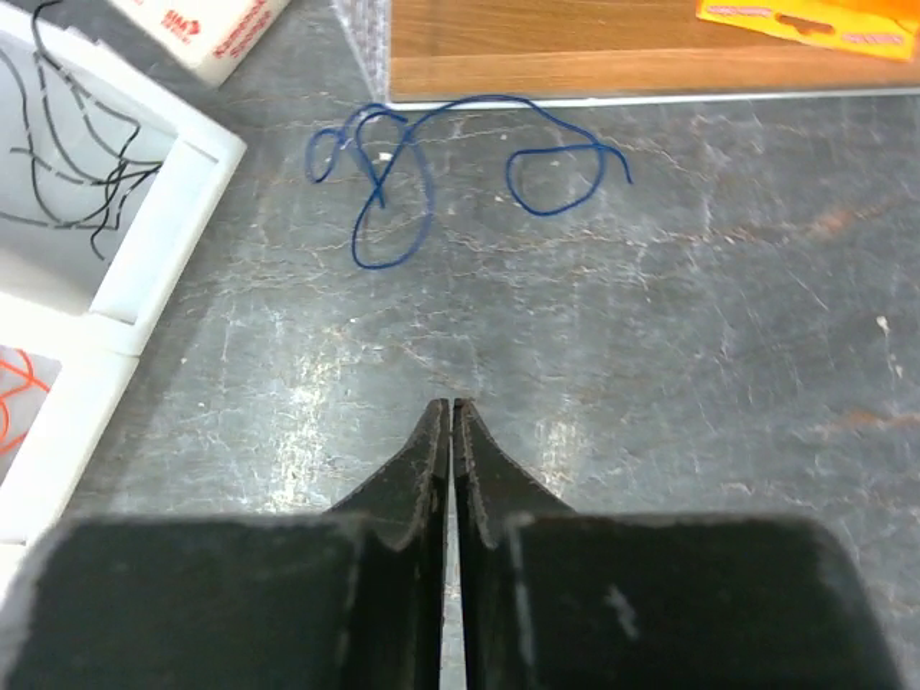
How far is the white divided tray at (59, 302) from the end of the gripper fingers? [mm]
Answer:
224 mm.
